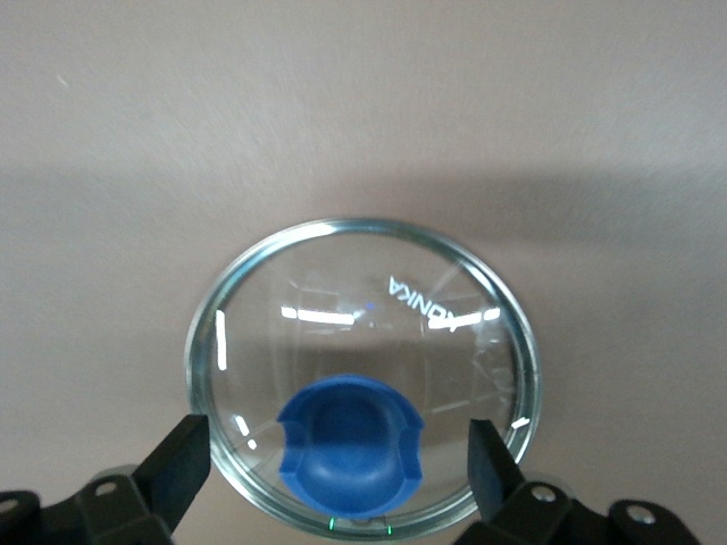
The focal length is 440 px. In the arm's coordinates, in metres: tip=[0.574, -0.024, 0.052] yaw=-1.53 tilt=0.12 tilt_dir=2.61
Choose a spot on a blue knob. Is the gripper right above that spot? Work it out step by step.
Blue knob: pixel (347, 449)
Spot straight below the gripper: (341, 432)
Gap right in the image ≈ 0.002 m
Gap up in the image ≈ -0.007 m
Image right, in the arm's axes = (cos(yaw), sin(yaw)) = (cos(-1.53), sin(-1.53)) = (0.041, -0.999)
Image up, in the arm's axes = (-sin(yaw), cos(yaw)) = (0.999, 0.041)
Move = gap right × image right + gap up × image up = 0.002 × (0.041, -0.999) + (-0.007) × (0.999, 0.041) = (-0.007, -0.002) m
Target = tip + move = (0.574, -0.024) + (-0.007, -0.002) = (0.567, -0.026) m
Length of the move = √((-0.007)² + (-0.002)²) = 0.007 m
Lined up (within 0.02 m)? 0.007 < 0.02, so yes
